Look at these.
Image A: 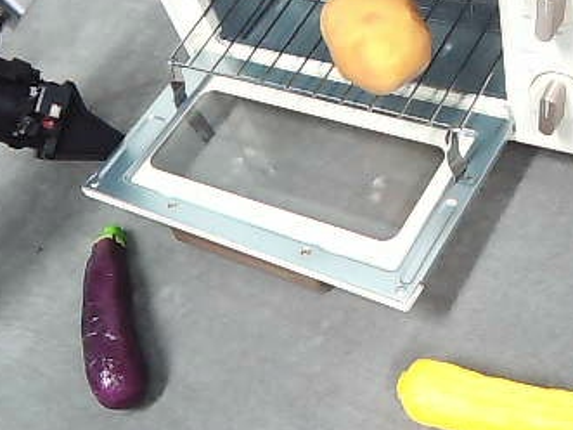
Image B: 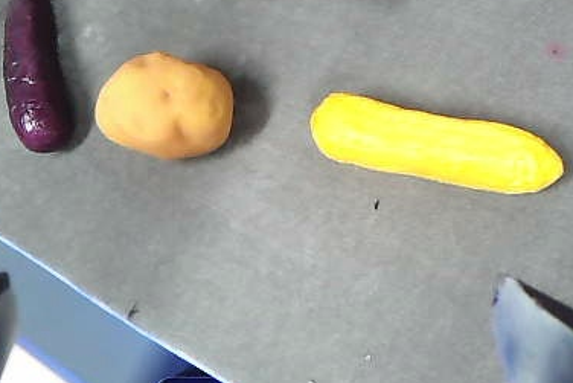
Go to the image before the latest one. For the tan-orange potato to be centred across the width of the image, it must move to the left.
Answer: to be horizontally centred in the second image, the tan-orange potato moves right.
